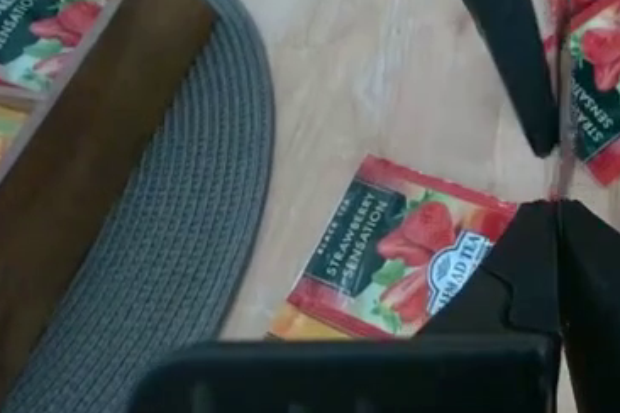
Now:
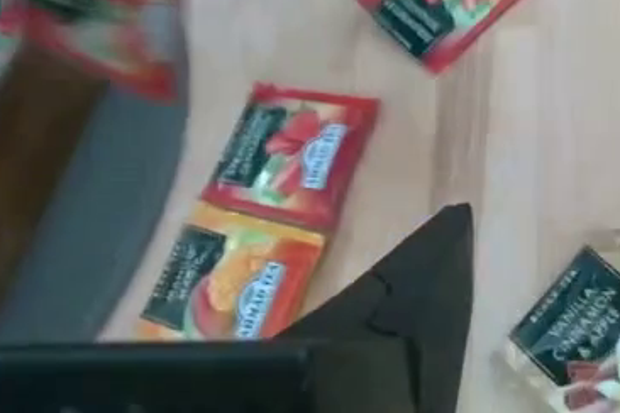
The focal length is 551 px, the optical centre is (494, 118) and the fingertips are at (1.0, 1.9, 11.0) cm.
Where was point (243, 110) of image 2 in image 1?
[348, 187]
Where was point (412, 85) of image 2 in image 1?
[574, 194]
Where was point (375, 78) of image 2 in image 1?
[522, 178]
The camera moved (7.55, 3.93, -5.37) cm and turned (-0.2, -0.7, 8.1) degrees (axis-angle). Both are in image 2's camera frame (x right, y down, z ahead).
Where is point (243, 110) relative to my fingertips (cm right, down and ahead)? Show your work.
Same point in image 1: (348, 187)
Lens distortion: small
With the camera's turn undone = (348, 187) rotated by (0.2, 0.7, -8.1) degrees = (366, 204)
Disparity in x = 366 - 243 = 123 px
Pixels from centre = 366 - 494 = -128 px
Depth = (focal length * move right - pixels from centre * move ahead) / disparity = (551 * 7.55 - (-128) * (-5.37)) / 123 = (4160.05 - 687.36) / 123 = 3472.69 / 123 = 28.2 cm
Right of the camera ≈ -13.0 cm
Down from the camera ≈ -0.4 cm
Offset = (right, down, depth) - fingertips = (-13.0, -0.4, 28.2) - (1.0, 1.9, 11.0) = (-14.0, -2.3, 17.2) cm
Between the fingers? no
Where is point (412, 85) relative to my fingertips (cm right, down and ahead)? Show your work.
Same point in image 1: (574, 194)
Lens distortion: small
With the camera's turn undone = (574, 194) rotated by (0.2, 0.7, -8.1) degrees = (591, 180)
Disparity in x = 591 - 412 = 179 px
Pixels from centre = 591 - 494 = 97 px
Depth = (focal length * move right - pixels from centre * move ahead) / disparity = (551 * 7.55 - 97 * (-5.37)) / 179 = (4160.05 - (-520.89)) / 179 = 4680.94 / 179 = 26.2 cm
Right of the camera = (x - centre x) * depth / focal length = (412 - 494) * 26.2 / 551 = -3.9 cm
Down from the camera = (y - centre y) * depth / focal length = (85 - 118) * 26.2 / 551 = -1.6 cm
Offset = (right, down, depth) - fingertips = (-3.9, -1.6, 26.2) - (1.0, 1.9, 11.0) = (-4.9, -3.5, 15.2) cm
Between the fingers? no
